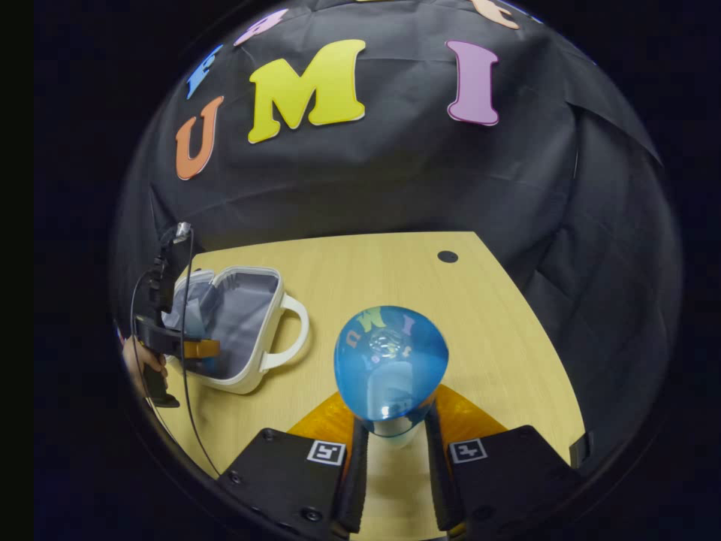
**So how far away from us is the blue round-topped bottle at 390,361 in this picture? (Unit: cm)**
Maybe 7.4cm.

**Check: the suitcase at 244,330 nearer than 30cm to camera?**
no

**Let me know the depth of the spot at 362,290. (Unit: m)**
0.505m.

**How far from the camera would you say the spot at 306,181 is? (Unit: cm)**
Roughly 60.6cm.

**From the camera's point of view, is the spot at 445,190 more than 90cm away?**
no

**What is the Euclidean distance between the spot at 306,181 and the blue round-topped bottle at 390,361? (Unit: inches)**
Straight line: 25.2in.

